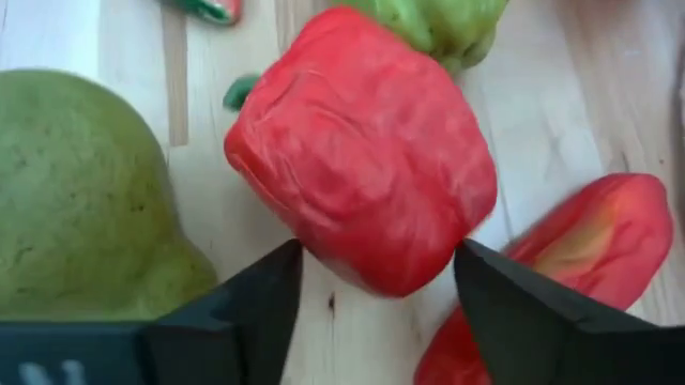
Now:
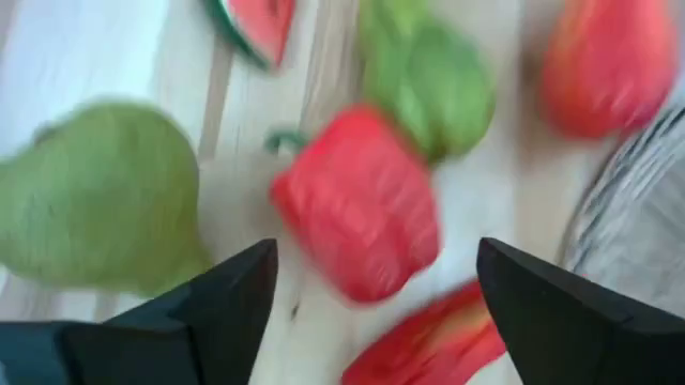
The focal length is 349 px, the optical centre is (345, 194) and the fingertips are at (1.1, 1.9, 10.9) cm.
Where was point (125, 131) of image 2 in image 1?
[20, 94]
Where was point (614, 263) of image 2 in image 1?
out of view
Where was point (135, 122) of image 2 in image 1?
[35, 85]
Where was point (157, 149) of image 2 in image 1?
[72, 108]
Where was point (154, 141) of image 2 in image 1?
[66, 103]
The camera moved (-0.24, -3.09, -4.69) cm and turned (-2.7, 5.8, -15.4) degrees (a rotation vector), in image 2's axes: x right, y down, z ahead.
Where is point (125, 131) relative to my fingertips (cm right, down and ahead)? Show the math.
In image 1: (20, 94)
Lens distortion: small
Without the rotation = (20, 94) rotated by (2.7, -5.8, 15.4) degrees = (-14, -35)
Disparity in y = -35 - 131 = -166 px
Pixels from centre = -35 - 194 = -229 px
Depth = (focal length · move down - pixels from centre · move ahead) / disparity = (349 · (-3.09) - (-229) · (-4.69)) / (-166) = (-1078.41 - 1074.01) / (-166) = -2152.42 / (-166) = 13.0 cm
Right of the camera = (x - centre x) · depth / focal length = (125 - 345) · 13.0 / 349 = -8.2 cm
Down from the camera = (y - centre y) · depth / focal length = (131 - 194) · 13.0 / 349 = -2.3 cm
Offset = (right, down, depth) - fingertips = (-8.2, -2.3, 13.0) - (1.1, 1.9, 10.9) = (-9.3, -4.2, 2.1) cm
If I closed now, would that point be between the fingertips? no
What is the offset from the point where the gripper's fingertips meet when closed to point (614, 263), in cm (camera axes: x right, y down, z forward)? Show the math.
In image 1: out of view, so can't triangulate
Depth by eye ≈ 20.0 cm
Right of the camera ≈ 15.7 cm
Down from the camera ≈ 4.1 cm
Offset = (right, down, depth) - fingertips = (15.7, 4.1, 20.0) - (1.1, 1.9, 10.9) = (14.6, 2.2, 9.1) cm
If I closed now, would that point be between the fingertips? no
